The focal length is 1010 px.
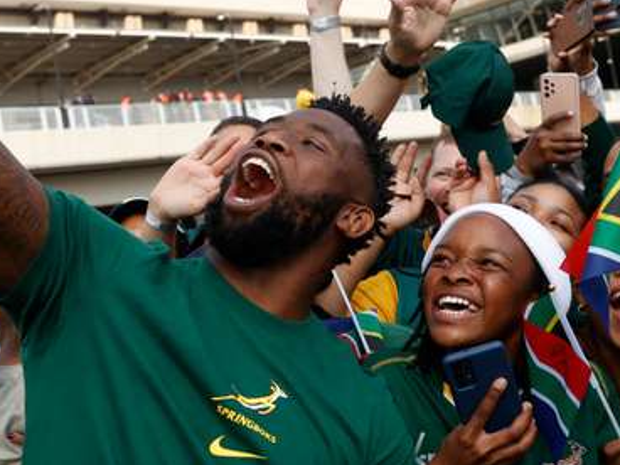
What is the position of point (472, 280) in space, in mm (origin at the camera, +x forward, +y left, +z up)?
(2657, -429, -125)

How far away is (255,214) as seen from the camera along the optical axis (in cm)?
226

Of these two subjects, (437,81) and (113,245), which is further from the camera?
(437,81)

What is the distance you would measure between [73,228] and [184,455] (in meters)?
0.51

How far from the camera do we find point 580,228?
365 cm

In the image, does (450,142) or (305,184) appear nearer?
(305,184)

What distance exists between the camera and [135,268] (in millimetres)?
2093

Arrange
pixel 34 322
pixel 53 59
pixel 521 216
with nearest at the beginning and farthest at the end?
pixel 34 322 < pixel 521 216 < pixel 53 59

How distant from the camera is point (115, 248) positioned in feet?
6.90

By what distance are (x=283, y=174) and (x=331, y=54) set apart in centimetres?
137

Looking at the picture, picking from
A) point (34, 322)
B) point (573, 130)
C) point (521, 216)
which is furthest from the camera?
point (573, 130)

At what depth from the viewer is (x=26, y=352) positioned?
6.82 ft

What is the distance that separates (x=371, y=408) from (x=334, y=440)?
0.46 ft

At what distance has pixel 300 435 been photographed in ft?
6.54

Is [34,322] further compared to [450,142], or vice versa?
[450,142]

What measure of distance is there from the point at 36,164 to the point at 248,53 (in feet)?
48.6

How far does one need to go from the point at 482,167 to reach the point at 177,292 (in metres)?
2.19

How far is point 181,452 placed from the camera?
1932 mm

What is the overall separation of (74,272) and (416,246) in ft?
8.59

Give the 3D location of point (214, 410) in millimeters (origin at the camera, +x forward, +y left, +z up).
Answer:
(1969, 181, -338)

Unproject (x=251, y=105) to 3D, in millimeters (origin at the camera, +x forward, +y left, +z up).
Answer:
(38779, 2225, 4917)

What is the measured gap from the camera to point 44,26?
33.2m

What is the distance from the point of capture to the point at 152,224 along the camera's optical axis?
2783 mm
